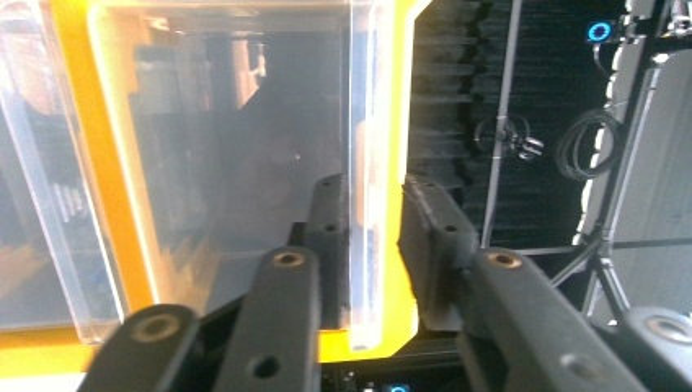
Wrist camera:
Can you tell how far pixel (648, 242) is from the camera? approx. 247.0 cm
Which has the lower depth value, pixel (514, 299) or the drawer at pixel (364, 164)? pixel (514, 299)
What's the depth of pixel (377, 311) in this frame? approx. 12.0 cm
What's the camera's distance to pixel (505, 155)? approx. 207.5 cm
